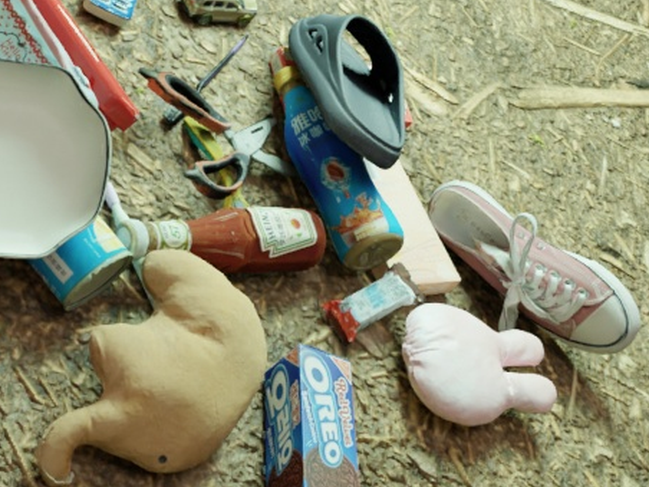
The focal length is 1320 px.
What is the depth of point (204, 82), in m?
1.304
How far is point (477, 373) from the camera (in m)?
1.181
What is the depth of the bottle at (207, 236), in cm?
113.7
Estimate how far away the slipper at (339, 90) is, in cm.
127.8
